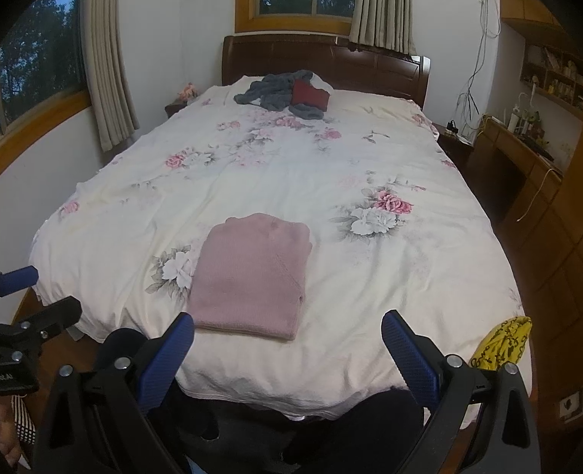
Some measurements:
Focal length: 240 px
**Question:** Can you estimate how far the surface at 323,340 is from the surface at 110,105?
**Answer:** 165.2 centimeters

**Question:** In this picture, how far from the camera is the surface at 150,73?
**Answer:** 123.5 centimeters

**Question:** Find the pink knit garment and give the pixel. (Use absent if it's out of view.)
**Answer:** 251,276

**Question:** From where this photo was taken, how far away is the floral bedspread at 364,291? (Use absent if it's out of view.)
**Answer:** 45.5 centimeters

